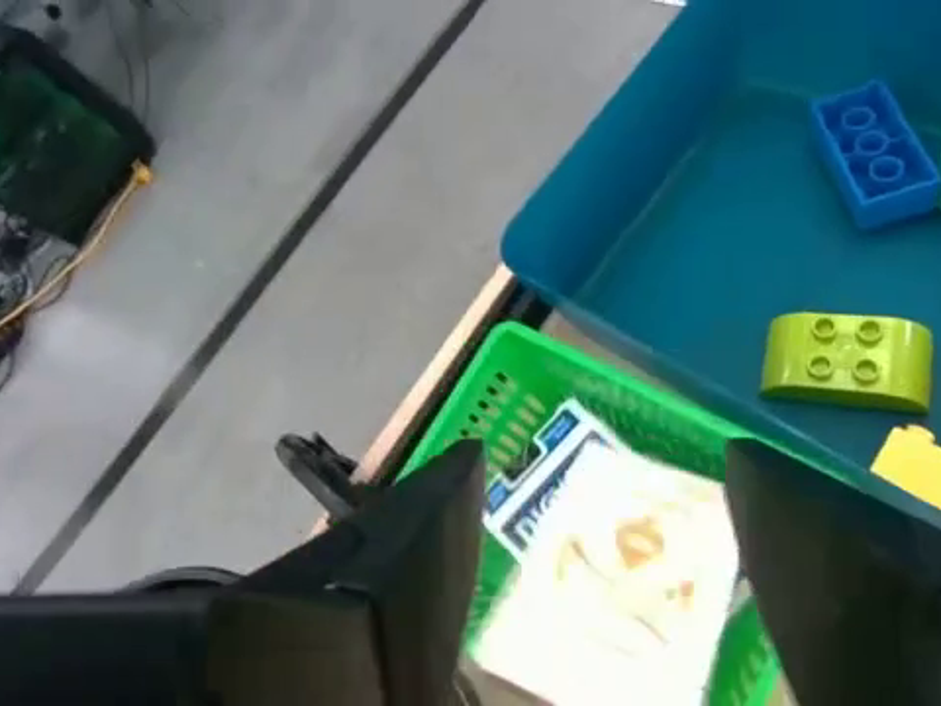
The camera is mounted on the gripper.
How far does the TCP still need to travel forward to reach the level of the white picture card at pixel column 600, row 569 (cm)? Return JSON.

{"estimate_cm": 9.2}

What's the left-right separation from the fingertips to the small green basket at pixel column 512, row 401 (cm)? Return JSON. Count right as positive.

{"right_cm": -3.0}

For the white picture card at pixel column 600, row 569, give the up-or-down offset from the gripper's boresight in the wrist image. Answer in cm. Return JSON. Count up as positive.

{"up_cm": -9.4}

